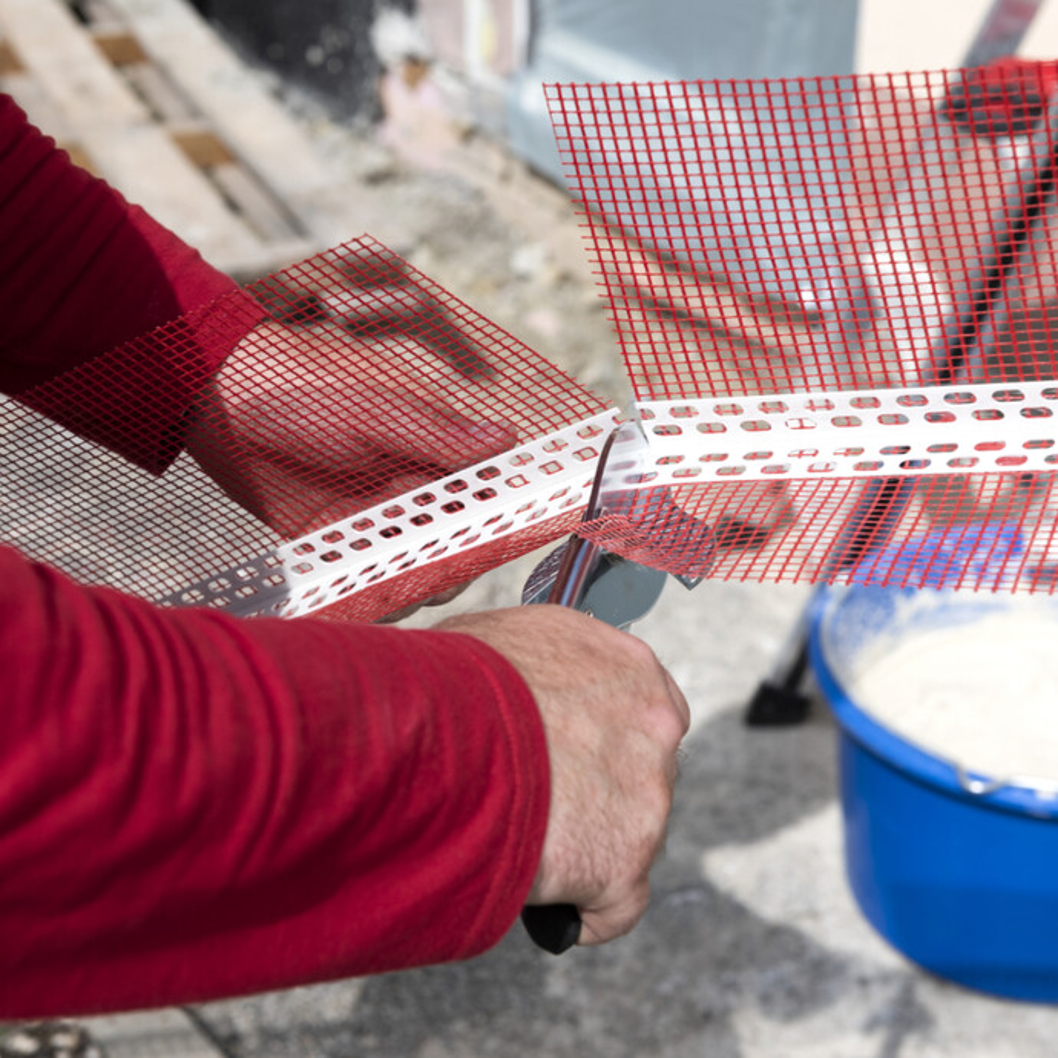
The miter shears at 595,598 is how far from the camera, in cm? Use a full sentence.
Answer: Relative to the camera, the miter shears at 595,598 sits at a depth of 67.2 centimeters.
